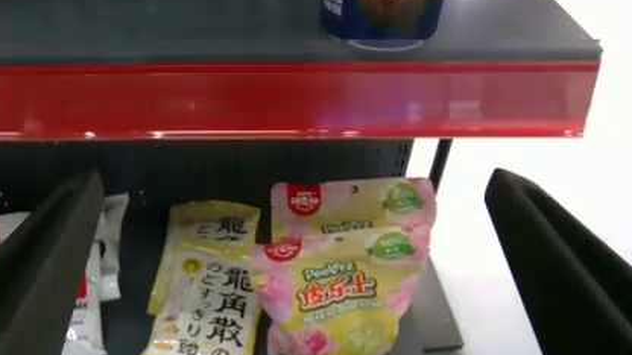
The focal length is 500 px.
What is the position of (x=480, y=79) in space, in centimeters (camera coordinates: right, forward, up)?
(8.4, 27.7, 5.1)

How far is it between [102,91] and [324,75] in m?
0.117

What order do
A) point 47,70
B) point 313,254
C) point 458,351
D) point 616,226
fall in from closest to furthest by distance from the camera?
point 47,70 → point 313,254 → point 458,351 → point 616,226

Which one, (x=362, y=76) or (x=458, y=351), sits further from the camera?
(x=458, y=351)

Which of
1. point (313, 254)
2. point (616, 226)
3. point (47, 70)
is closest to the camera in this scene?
point (47, 70)

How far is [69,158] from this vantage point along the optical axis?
0.704m

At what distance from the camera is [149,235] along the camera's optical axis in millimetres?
715

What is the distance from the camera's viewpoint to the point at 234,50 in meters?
0.265

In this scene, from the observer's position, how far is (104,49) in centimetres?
26.1

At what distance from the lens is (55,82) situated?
25.3 centimetres

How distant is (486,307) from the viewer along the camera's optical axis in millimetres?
1323

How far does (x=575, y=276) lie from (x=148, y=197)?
2.385 feet

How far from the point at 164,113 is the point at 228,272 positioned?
42.0cm

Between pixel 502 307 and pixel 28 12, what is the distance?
129.2 centimetres

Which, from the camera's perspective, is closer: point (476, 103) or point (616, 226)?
point (476, 103)

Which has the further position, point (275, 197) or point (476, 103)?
point (275, 197)

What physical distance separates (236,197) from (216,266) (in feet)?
0.461

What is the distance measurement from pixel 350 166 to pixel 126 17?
1.585ft

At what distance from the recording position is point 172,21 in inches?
11.49

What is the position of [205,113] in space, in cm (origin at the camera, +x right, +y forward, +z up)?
(-5.9, 26.5, 3.4)

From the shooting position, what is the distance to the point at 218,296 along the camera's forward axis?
0.622 meters

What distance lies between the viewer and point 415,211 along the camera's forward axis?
1.741 feet

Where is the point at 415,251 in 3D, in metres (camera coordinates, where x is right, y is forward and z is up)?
(0.093, 0.494, -0.071)
